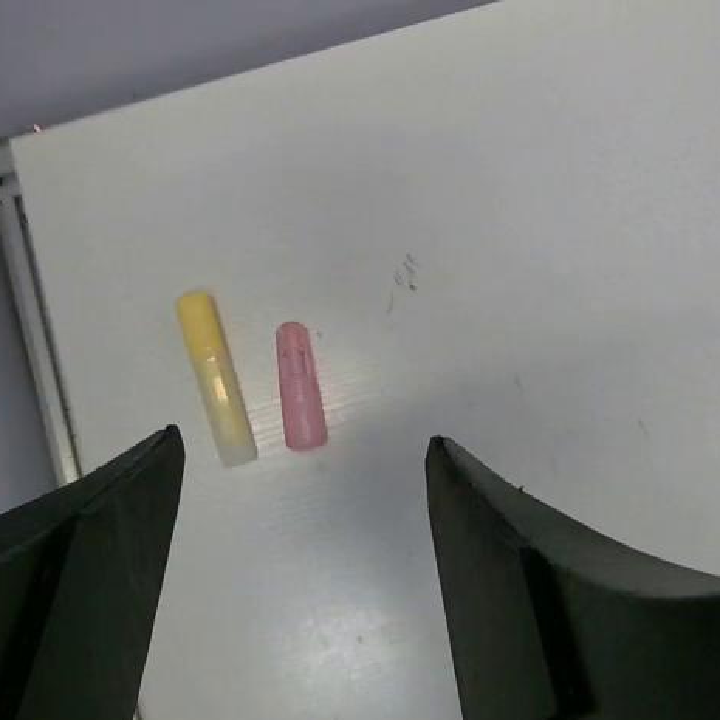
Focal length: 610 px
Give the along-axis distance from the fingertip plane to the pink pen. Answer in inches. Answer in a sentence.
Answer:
The pink pen lies ahead of the gripper tips, along the gripper axis, by 5.8 in.
